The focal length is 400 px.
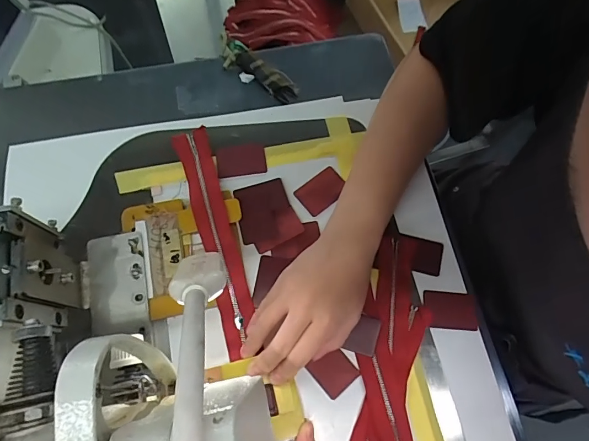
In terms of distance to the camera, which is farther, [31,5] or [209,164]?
[31,5]

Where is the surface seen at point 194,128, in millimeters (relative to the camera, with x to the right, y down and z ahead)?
(-109, -101, 434)

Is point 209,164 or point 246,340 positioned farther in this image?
point 209,164

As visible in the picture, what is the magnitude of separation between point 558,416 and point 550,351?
180 millimetres

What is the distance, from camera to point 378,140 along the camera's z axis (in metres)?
0.381

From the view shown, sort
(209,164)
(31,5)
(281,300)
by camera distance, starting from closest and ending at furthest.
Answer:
(281,300), (209,164), (31,5)

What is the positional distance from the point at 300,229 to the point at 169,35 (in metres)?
0.721

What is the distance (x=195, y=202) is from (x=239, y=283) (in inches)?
3.71

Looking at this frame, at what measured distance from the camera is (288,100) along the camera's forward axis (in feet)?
1.498

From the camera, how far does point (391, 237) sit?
398 millimetres

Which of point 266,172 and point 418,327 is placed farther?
point 266,172

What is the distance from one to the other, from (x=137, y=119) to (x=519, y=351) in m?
0.518

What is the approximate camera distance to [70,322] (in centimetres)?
34.2

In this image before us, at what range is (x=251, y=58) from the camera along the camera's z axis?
47.2 cm

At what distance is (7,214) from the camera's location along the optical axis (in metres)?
0.285

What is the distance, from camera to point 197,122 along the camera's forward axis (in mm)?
436

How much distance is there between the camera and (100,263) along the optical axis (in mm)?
375

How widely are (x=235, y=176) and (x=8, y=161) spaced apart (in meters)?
0.241

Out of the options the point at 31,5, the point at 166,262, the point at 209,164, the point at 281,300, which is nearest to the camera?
the point at 281,300

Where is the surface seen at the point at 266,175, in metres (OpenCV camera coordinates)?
(-0.030, -0.048, 0.421)

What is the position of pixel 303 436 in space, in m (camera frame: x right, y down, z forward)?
(0.008, 0.181, 0.332)

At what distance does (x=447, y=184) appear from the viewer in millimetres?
570

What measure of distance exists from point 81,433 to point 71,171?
0.364 m
